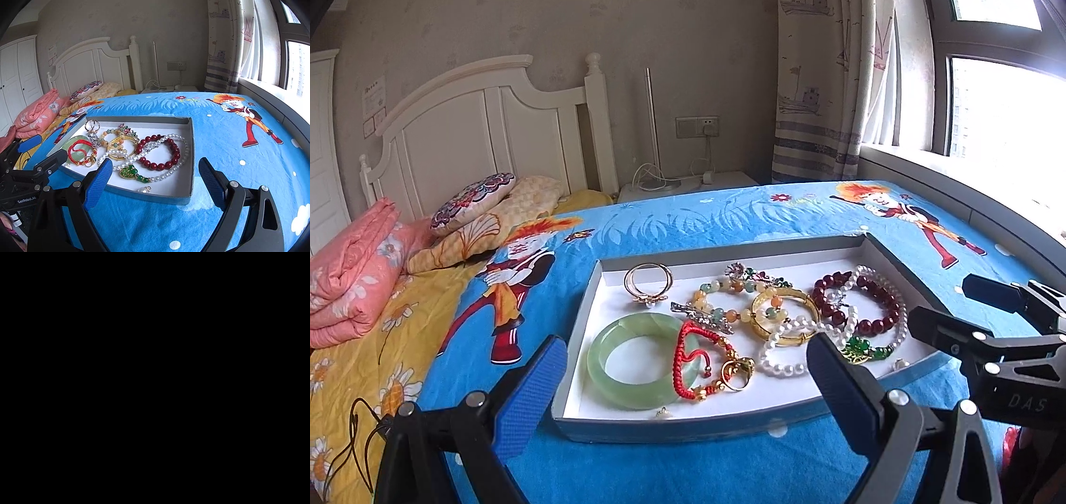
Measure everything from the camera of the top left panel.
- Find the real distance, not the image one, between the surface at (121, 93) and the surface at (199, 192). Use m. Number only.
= 1.086
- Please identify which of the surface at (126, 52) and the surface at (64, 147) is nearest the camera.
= surface at (64, 147)
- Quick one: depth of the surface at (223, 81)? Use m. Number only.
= 0.706
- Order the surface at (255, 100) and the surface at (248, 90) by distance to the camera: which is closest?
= surface at (255, 100)
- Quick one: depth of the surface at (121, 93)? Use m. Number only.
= 1.065
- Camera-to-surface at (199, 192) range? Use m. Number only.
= 0.139
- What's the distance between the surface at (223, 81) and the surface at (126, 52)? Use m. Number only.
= 0.905
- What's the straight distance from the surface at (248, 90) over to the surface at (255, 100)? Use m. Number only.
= 0.096
